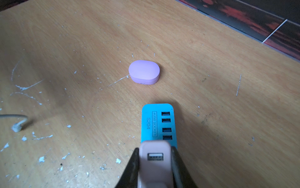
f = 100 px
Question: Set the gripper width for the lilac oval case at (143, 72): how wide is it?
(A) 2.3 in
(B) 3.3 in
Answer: (A)

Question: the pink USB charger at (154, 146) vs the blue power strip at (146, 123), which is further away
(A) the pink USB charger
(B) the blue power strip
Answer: (B)

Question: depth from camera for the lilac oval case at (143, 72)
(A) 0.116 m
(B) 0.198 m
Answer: (B)

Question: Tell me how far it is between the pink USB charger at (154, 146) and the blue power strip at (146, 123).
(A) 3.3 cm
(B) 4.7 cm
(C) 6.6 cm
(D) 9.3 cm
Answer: (C)

